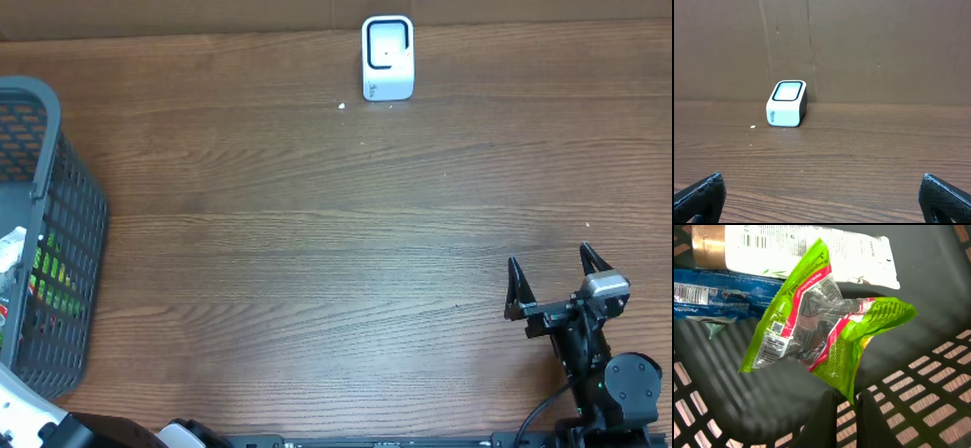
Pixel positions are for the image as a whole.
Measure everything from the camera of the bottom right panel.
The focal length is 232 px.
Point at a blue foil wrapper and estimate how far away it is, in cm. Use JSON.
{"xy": [702, 298], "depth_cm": 21.2}
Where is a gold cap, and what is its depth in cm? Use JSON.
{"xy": [709, 241], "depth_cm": 19.7}
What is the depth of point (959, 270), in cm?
30.7
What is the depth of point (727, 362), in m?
0.267
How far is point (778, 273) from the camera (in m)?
0.221
